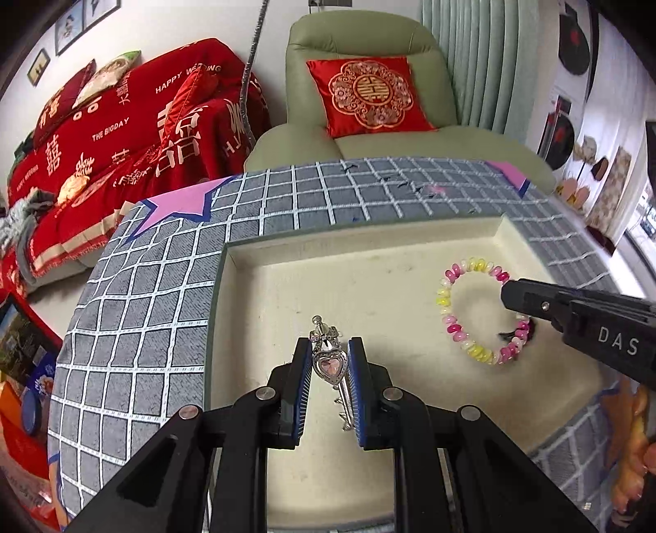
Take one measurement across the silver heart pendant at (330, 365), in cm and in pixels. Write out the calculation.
Physical span ≈ 1.6 cm
Opposite edges: (330, 350), (330, 383)
Span in pixels = 383 - 350 = 33 px
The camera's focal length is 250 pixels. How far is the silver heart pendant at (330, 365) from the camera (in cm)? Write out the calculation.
Depth = focal length · physical span / span in pixels = 250 · 1.6 / 33 = 12.1 cm
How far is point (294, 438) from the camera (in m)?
0.061
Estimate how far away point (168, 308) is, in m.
0.203
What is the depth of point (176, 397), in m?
0.151
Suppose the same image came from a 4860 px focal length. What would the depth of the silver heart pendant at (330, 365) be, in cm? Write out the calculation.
Depth = focal length · physical span / span in pixels = 4860 · 1.6 / 33 = 235.6 cm
